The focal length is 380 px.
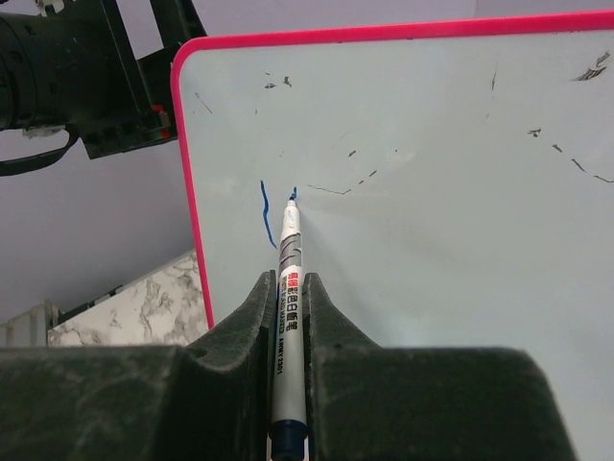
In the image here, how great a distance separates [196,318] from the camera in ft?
1.421

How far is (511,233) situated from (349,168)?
0.078 metres

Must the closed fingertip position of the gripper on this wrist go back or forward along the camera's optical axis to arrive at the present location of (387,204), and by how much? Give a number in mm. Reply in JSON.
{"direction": "forward", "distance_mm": 32}

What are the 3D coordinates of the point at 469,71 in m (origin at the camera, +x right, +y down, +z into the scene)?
(0.062, -0.063, 0.145)

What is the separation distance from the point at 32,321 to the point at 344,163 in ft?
1.641

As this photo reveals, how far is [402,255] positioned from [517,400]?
0.158 meters

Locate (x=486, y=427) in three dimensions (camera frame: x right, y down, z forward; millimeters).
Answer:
(14, 16, 30)

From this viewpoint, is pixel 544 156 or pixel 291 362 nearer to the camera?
pixel 291 362

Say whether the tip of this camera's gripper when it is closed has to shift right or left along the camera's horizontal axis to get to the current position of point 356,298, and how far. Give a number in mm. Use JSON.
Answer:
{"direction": "right", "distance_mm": 31}

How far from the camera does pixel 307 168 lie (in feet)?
0.635

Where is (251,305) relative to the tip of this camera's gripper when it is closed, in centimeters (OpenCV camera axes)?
(-1.1, 0.2, -4.0)

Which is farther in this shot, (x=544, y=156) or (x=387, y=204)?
(x=387, y=204)

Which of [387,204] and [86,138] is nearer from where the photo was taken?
[387,204]

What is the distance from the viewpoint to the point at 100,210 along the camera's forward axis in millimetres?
463

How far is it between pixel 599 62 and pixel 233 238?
19.3cm

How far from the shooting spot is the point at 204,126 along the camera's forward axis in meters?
0.213

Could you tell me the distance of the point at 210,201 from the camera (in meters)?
0.232

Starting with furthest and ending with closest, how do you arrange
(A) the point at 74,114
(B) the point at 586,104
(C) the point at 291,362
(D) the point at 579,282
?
(A) the point at 74,114, (D) the point at 579,282, (B) the point at 586,104, (C) the point at 291,362

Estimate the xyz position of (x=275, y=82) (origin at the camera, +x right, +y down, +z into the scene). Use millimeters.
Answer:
(-17, -74, 183)

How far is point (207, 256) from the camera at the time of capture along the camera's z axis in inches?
9.96

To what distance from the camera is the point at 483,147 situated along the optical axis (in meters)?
0.153

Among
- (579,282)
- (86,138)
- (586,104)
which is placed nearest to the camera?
(586,104)

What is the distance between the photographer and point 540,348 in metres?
0.170

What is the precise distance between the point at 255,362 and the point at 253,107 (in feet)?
0.495

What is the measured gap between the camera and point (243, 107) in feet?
0.647

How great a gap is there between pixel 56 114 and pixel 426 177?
19.7 cm

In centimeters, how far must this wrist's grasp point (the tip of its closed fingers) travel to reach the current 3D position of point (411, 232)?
6.6
